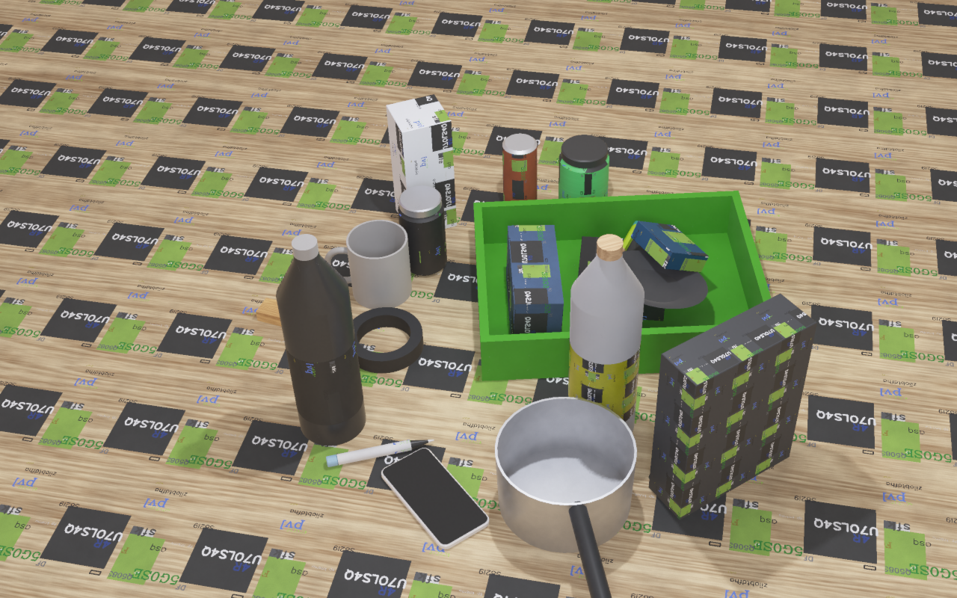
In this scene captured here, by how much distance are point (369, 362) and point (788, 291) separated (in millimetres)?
620

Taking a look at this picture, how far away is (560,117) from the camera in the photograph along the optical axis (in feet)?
7.19

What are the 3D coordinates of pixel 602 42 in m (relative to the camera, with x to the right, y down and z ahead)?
(0.233, -0.482, 2.369)

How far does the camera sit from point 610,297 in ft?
4.83

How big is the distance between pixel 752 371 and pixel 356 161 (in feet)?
2.98

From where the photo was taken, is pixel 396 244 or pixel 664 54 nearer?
pixel 396 244

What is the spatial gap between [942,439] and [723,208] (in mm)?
482

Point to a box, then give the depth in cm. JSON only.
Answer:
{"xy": [422, 150], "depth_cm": 186.3}

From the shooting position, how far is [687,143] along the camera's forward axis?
2124mm

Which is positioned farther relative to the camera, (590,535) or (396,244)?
(396,244)

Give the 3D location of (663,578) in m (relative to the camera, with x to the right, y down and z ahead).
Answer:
(0.218, 0.329, 1.486)

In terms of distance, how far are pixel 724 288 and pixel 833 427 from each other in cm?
28.9

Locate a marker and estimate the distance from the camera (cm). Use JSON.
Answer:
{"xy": [374, 451], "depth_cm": 162.7}

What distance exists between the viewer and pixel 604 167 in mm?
1923

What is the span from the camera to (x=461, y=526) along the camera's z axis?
1.54 metres

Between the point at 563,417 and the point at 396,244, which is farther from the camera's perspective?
the point at 396,244

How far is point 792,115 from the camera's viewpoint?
2174 mm

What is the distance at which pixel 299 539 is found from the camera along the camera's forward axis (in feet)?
5.07

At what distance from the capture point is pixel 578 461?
5.303 feet
